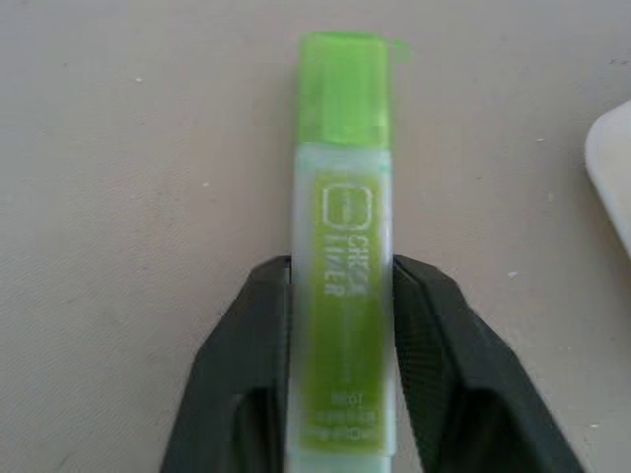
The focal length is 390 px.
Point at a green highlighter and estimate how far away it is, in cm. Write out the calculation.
Location: (345, 227)
Opposite edges: (292, 252), (391, 252)
Span in pixels = 391 − 292 = 99 px
Real span ≈ 2.4 cm
Depth = focal length × real span / span in pixels = 390 × 2.4 / 99 = 9.5 cm
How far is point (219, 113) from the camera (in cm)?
11.1
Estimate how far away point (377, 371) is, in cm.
8.6
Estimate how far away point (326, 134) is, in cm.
10.0
